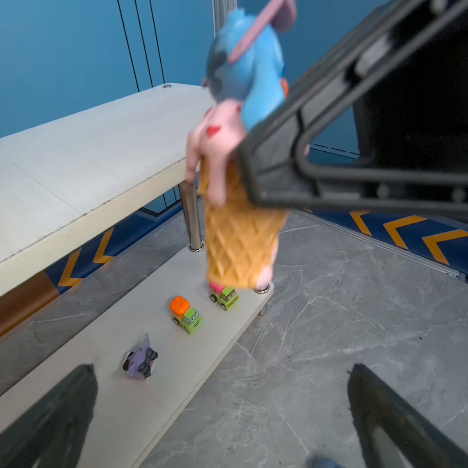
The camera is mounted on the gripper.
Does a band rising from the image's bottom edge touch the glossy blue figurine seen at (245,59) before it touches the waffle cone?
No.
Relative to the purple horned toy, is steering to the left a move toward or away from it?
Toward.
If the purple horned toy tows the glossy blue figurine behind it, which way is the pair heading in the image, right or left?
Left.
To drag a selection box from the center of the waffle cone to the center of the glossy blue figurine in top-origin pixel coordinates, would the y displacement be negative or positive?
Negative.
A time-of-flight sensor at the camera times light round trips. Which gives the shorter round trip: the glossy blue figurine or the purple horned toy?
The glossy blue figurine.
